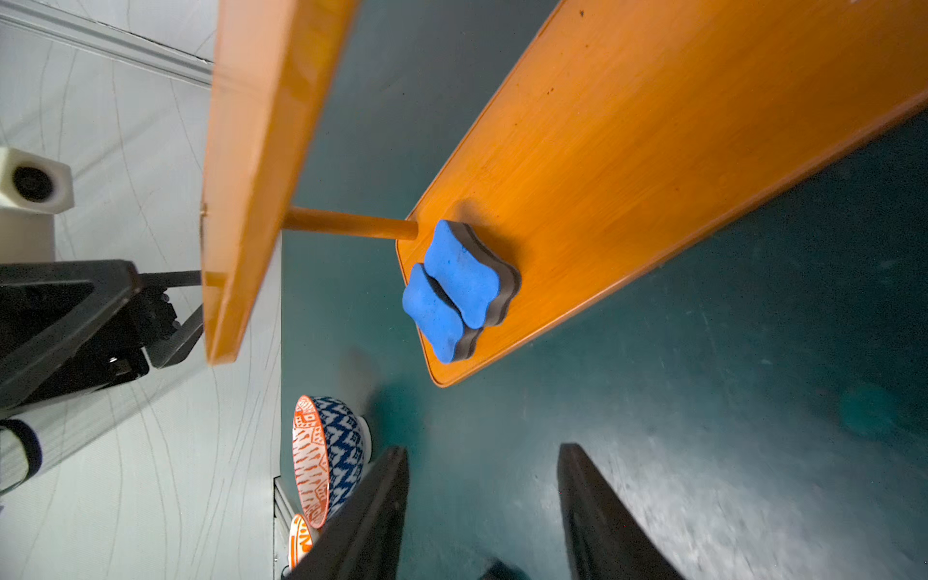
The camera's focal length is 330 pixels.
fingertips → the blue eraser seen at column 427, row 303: 13 cm
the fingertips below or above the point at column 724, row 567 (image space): above
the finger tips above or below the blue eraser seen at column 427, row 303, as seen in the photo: below
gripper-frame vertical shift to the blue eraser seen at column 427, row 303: down: 2 cm
